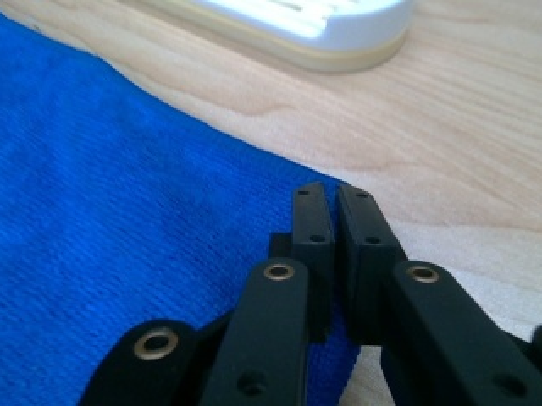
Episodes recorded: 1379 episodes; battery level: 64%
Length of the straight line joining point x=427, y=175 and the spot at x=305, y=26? 3.0 in
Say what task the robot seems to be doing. Grasping or folding a blue cloth
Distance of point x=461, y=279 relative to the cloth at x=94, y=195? 4.9 in
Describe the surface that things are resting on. Things are resting on a light surface with a wood-grain pattern.
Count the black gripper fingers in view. Two
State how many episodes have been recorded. 1379 episodes
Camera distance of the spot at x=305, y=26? 5.7 in
